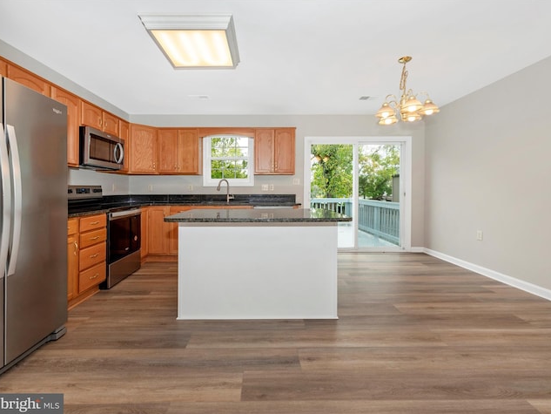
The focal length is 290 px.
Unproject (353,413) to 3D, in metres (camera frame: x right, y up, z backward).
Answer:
(0.39, -1.02, -1.45)

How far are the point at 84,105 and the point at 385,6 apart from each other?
3386 mm

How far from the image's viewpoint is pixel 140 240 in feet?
13.8

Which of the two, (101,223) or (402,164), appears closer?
(101,223)

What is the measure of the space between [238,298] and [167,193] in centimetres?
329

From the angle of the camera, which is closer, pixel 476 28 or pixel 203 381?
pixel 203 381

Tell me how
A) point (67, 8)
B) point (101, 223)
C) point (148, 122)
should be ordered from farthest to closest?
point (148, 122) → point (101, 223) → point (67, 8)

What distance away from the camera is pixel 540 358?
1.93 m

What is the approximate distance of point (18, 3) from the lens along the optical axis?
6.81 feet

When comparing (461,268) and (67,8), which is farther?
(461,268)

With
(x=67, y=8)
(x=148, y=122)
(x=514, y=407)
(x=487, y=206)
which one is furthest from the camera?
(x=148, y=122)

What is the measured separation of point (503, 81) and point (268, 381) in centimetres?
417

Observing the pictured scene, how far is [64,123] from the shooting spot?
2.19m

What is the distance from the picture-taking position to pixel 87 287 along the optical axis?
2.95 m

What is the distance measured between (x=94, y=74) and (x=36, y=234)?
2.29 meters

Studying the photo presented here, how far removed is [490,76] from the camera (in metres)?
3.49

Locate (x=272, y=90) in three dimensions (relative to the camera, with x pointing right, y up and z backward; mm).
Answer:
(-48, 1543, -3890)

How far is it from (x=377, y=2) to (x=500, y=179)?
276 centimetres

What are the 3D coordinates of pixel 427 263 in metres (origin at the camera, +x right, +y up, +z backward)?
(2.27, -0.85, -4.41)

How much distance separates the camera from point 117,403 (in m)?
1.51

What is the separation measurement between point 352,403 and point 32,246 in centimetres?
213

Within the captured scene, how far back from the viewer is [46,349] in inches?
79.8

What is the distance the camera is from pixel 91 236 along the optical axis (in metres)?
3.01
